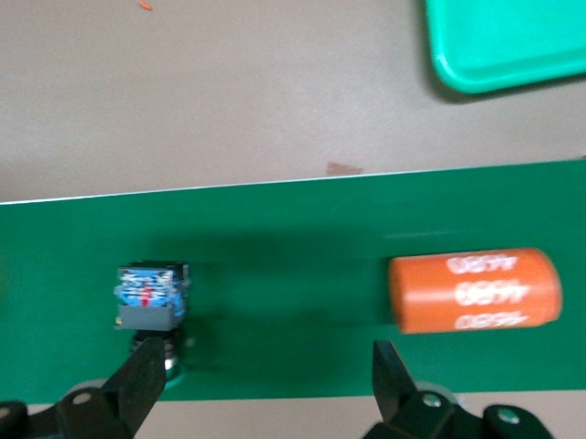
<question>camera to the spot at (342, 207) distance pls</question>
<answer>~22.5 cm</answer>
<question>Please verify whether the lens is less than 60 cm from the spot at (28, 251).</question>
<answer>Yes</answer>
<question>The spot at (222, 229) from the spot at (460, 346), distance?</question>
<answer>~17.3 cm</answer>
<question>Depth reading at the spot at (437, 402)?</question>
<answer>~10.2 cm</answer>
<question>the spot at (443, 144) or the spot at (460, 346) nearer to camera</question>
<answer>The spot at (460, 346)</answer>
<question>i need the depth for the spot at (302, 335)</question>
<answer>~23.7 cm</answer>
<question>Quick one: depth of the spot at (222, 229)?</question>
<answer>~23.2 cm</answer>
